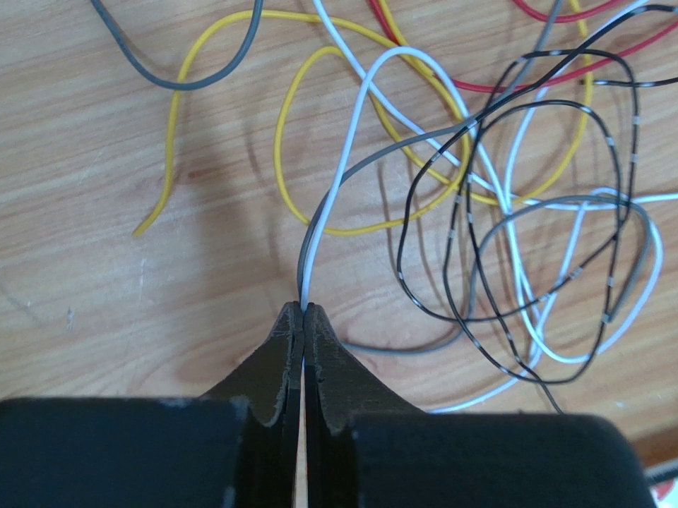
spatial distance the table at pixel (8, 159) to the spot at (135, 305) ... 5.7 cm
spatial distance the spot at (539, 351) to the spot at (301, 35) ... 14.6 cm
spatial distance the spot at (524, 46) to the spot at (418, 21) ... 3.6 cm
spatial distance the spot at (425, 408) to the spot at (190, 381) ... 9.3 cm
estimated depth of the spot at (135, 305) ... 14.8 cm
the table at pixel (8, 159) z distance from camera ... 12.7 cm
